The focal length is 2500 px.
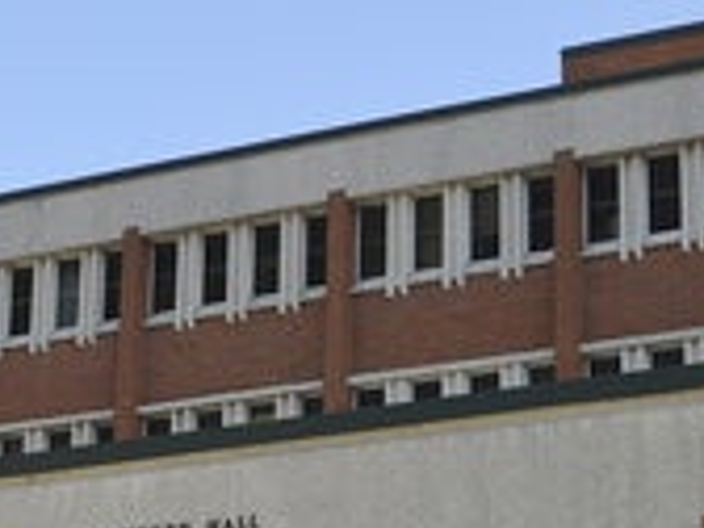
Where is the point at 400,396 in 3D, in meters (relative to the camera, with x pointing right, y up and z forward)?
(0.79, -2.15, 40.90)

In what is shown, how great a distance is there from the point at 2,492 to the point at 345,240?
1952 centimetres

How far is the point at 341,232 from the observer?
138 feet

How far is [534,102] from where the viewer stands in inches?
1604

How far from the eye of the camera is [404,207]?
41922 mm

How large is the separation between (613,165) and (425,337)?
13.7 feet

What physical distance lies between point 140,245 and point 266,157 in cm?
293

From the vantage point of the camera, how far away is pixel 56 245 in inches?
1791

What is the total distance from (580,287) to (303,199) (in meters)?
5.62

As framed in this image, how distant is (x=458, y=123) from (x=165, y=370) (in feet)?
22.4

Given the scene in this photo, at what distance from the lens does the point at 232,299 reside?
1708 inches

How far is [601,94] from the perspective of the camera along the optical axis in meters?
40.1

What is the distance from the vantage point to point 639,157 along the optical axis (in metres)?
39.9

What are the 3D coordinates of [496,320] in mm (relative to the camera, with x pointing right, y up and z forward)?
(2335, -911, 40441)

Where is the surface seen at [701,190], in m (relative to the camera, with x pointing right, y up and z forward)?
(5.50, 1.16, 39.21)

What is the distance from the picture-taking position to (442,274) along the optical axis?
41187 millimetres

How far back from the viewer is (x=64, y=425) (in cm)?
4472
